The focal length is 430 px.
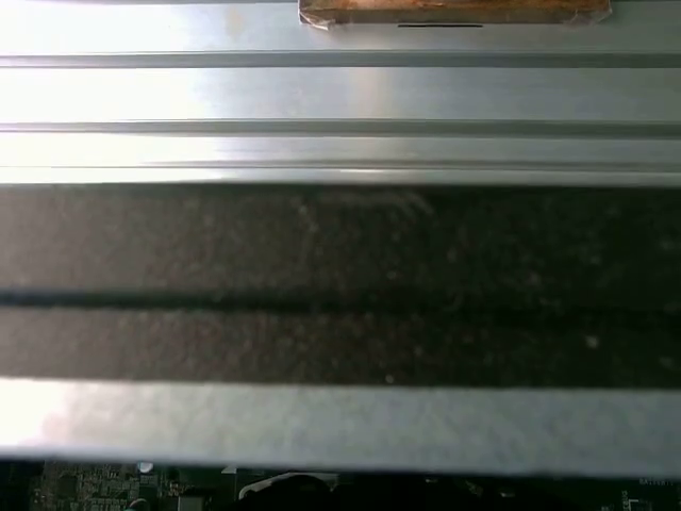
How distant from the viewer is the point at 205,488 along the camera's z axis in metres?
0.17

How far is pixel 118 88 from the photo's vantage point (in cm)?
22.7

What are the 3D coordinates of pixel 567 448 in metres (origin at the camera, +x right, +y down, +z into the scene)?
(0.014, 0.012, 0.026)

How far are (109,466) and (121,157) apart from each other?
5.89 inches

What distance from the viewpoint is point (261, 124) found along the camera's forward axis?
22.1cm

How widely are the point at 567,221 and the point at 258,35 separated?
0.24 m

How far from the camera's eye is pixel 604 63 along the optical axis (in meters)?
0.22

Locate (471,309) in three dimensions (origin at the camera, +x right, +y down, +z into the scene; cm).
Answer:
(0.8, 0.3, 2.7)

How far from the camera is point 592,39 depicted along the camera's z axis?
221 mm

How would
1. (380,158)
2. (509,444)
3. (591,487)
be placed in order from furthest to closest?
(380,158), (591,487), (509,444)

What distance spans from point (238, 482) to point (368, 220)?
17.0 centimetres

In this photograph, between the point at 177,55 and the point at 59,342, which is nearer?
the point at 59,342

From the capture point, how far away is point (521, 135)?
21.7 centimetres

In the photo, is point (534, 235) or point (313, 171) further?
point (313, 171)

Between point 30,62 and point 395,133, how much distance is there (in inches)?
8.11

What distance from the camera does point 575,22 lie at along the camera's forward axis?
22.2 cm

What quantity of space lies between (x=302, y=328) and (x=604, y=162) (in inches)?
9.34

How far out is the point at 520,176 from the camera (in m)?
0.21

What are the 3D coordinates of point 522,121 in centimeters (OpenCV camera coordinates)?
(9.4, -7.1, 21.7)

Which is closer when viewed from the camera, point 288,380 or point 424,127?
point 288,380

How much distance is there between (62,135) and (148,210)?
9.78 inches

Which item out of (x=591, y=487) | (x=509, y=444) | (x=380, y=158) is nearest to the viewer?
(x=509, y=444)

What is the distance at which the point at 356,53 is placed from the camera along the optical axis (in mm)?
224
